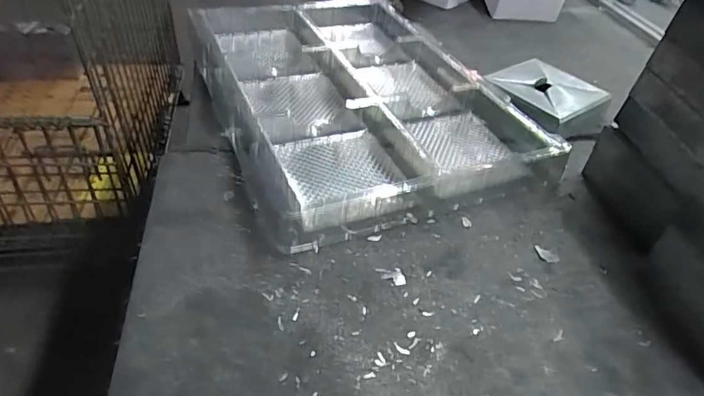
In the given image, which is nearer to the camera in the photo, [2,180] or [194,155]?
[194,155]

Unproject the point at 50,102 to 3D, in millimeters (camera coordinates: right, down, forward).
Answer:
(-1057, -338, 1708)

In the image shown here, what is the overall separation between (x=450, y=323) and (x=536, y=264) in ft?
0.38

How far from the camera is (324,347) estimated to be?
0.37m

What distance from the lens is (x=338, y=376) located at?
358mm

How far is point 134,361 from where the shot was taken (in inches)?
13.94

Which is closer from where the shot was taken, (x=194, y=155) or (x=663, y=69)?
(x=663, y=69)

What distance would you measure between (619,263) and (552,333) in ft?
0.40

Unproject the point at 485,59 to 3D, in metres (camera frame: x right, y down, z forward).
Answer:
(0.215, -0.224, 0.772)

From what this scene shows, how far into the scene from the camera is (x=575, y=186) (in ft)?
1.80

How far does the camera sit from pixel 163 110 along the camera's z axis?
1.65 meters

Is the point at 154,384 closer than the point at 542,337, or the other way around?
the point at 154,384

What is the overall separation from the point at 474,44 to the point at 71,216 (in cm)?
101.6

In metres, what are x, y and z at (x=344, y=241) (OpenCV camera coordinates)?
(-0.006, 0.040, 0.453)

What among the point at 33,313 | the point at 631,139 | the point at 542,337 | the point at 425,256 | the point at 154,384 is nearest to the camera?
the point at 154,384

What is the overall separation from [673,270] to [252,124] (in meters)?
0.42

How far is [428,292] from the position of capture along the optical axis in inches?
16.50

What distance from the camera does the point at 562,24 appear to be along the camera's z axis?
0.90 meters

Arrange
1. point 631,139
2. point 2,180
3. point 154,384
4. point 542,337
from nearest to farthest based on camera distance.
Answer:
point 154,384 < point 542,337 < point 631,139 < point 2,180

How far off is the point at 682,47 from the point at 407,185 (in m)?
0.28

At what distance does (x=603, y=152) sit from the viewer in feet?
1.76

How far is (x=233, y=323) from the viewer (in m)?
0.39

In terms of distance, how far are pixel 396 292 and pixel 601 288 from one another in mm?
191
